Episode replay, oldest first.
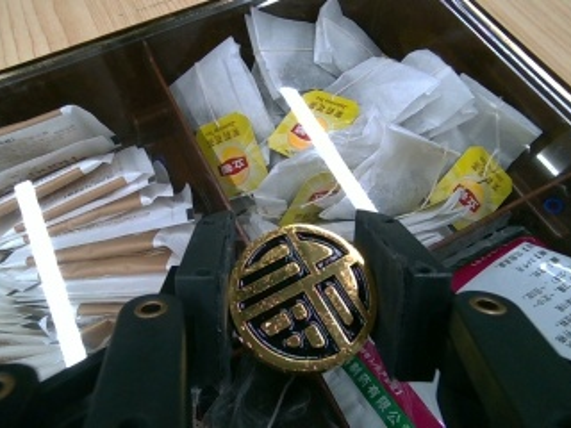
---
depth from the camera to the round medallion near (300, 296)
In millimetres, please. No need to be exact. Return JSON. {"result_mm": 82}
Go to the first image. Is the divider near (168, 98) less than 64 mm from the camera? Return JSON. {"result": false}
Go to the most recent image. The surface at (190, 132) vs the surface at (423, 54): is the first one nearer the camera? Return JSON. {"result": true}
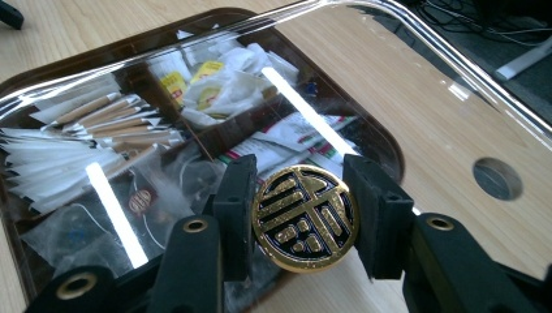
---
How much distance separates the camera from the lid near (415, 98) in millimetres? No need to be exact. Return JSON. {"result_mm": 338}
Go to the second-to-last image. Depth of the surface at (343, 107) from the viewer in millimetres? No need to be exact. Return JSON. {"result_mm": 151}
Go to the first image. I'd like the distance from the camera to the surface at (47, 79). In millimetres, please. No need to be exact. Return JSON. {"result_mm": 143}
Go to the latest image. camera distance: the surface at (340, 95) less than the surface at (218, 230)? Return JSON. {"result": false}
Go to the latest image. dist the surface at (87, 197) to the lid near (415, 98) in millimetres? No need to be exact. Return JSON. {"result_mm": 345}
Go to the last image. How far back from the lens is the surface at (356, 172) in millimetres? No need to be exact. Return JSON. {"result_mm": 88}
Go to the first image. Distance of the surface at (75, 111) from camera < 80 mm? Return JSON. {"result": false}
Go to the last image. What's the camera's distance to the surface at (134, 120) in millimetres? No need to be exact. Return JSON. {"result_mm": 239}
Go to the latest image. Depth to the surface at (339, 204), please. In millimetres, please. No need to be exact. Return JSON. {"result_mm": 84}
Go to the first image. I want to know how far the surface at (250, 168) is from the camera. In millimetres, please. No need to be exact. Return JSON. {"result_mm": 156}
